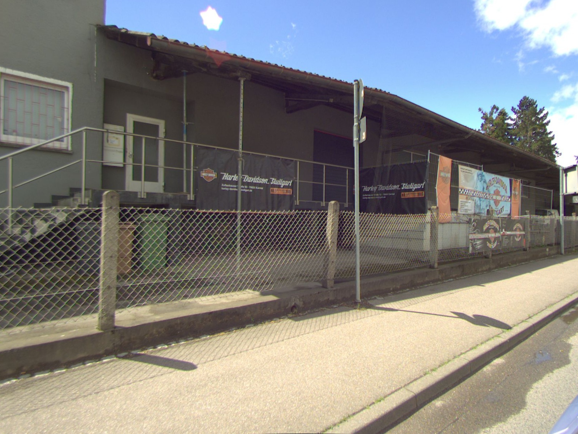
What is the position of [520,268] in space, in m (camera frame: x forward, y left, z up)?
(9.28, -6.15, -1.31)

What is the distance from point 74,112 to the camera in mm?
7854

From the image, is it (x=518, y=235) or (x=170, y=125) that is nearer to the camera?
(x=170, y=125)

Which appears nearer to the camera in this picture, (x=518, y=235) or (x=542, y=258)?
(x=518, y=235)

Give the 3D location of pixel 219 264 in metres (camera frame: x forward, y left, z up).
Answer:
(7.82, 1.50, -0.98)

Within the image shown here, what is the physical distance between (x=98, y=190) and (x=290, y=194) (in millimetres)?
5539

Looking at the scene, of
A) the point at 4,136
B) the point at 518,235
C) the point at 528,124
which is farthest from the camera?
the point at 528,124

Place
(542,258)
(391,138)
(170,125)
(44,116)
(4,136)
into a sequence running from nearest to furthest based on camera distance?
(4,136) < (44,116) < (170,125) < (542,258) < (391,138)

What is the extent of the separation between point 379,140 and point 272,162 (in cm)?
704

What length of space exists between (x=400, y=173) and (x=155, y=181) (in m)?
6.51

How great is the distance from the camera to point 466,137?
1427cm

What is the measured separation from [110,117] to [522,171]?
23.2 meters

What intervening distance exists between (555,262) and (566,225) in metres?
3.83

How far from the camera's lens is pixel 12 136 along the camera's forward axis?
7.29m

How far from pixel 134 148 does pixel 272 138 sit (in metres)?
4.04

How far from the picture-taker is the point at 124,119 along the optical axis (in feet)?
29.4

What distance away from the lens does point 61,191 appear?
25.3 ft

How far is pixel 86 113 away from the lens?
7992mm

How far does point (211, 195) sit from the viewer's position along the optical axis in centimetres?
807

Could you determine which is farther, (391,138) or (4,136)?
(391,138)

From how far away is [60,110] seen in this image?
25.8 ft

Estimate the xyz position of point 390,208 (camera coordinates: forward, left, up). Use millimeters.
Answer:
(9961, -2859, 240)

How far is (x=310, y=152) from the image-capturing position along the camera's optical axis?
1207cm
